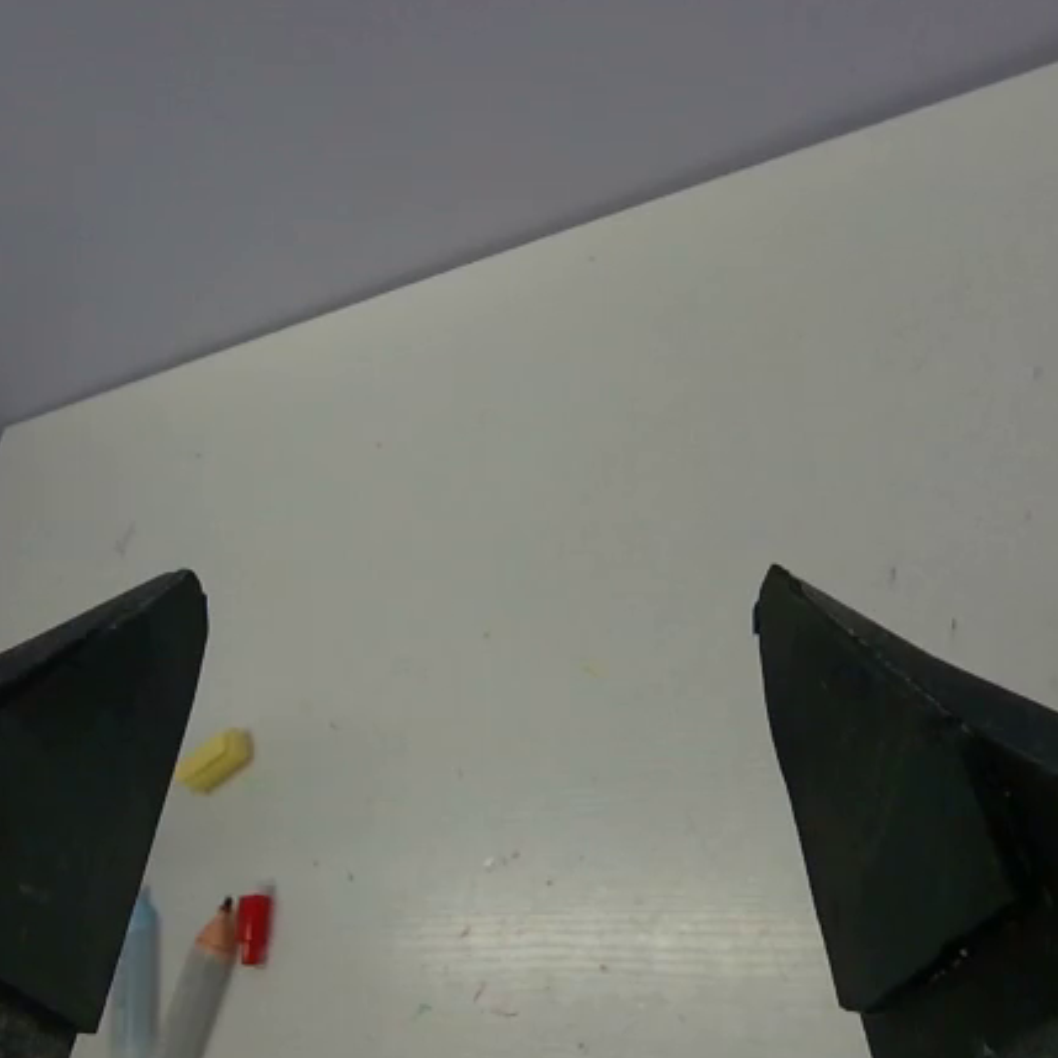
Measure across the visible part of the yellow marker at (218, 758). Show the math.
True span ≈ 4.6 cm
Opposite edges: (186, 783), (250, 735)
Span in the image = √((250 − 186)² + (783 − 735)²) = 80 px
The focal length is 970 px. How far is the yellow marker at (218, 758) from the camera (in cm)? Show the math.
Depth = focal length × true span ÷ span in the image = 970 × 4.6 ÷ 80 = 55.8 cm
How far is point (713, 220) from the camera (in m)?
0.608
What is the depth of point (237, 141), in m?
0.636
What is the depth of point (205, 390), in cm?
80.9
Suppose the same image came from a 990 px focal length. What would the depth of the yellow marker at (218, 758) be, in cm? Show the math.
Depth = focal length × true span ÷ span in the image = 990 × 4.6 ÷ 80 = 56.9 cm
